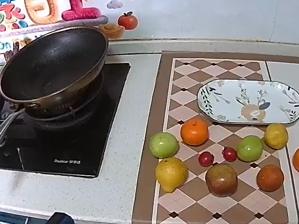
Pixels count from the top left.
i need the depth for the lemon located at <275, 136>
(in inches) 23.5 in
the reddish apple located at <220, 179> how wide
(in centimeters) 6.1 cm
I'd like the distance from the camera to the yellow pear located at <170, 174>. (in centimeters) 52.9 cm
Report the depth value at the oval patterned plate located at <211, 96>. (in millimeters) 722 mm
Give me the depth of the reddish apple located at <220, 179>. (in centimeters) 51.7 cm
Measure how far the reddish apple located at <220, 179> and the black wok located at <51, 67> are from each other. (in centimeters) 56.8 cm
